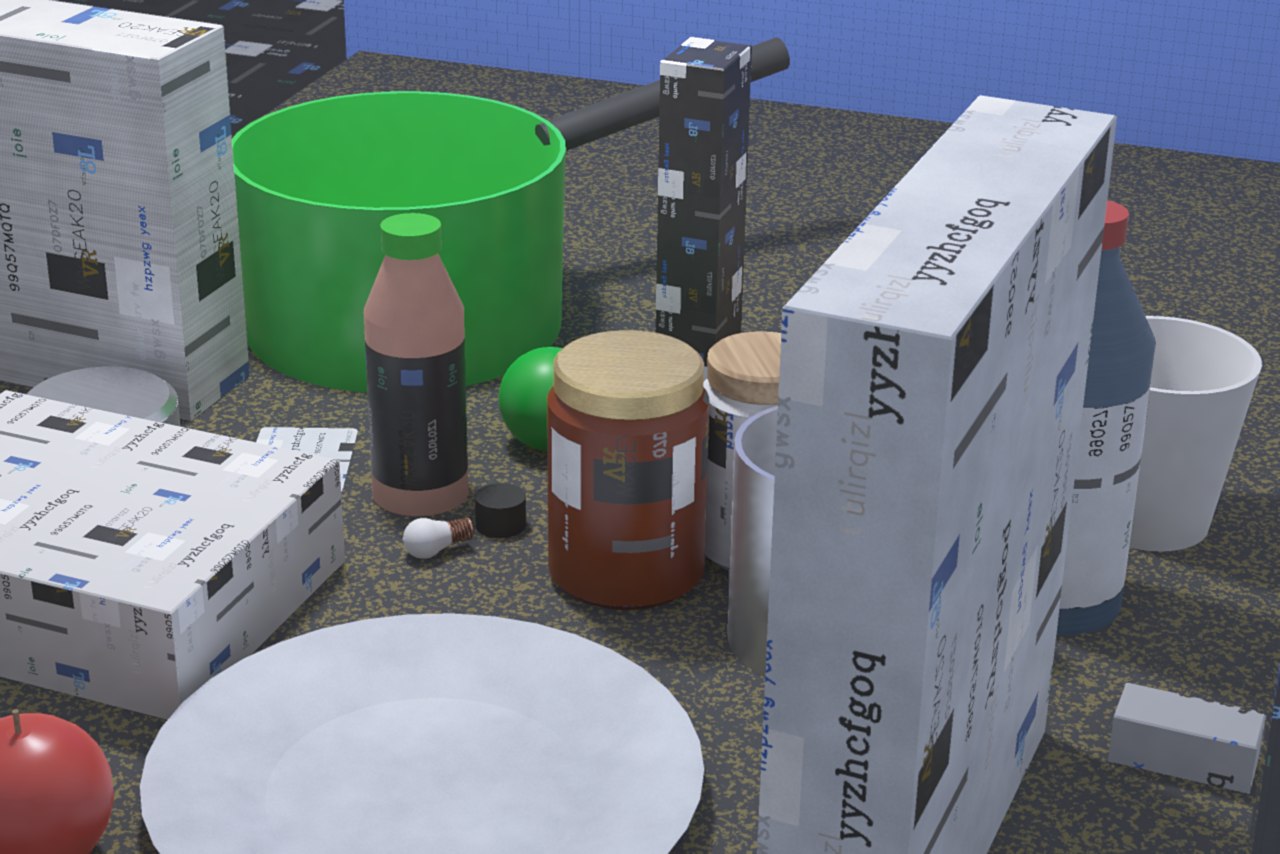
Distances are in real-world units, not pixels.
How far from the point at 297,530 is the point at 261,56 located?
3.629 meters

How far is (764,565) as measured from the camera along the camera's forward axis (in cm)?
100.8

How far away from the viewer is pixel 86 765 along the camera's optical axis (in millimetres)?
881

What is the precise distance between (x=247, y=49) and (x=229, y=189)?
345.6 cm

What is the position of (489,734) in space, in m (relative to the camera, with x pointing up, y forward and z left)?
(-0.136, 0.983, 0.066)

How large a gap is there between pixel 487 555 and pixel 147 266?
0.261 meters

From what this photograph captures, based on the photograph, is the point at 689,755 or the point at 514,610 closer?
the point at 689,755

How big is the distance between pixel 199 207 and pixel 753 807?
487 millimetres

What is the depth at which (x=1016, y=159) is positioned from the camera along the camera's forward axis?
81.8cm

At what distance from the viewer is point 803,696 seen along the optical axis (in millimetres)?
760

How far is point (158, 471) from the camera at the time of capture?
1.079 m

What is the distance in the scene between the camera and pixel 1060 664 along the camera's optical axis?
1045mm

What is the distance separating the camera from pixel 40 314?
1.261 metres

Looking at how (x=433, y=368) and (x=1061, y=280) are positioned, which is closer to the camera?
(x=1061, y=280)

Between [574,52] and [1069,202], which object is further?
[574,52]

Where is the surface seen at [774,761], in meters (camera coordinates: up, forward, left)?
(-0.117, 0.777, -0.047)

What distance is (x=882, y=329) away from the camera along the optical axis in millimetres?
688

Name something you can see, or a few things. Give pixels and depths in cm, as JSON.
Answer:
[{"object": "cap", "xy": [500, 510], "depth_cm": 113.5}, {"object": "box", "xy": [150, 550], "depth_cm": 101.2}]
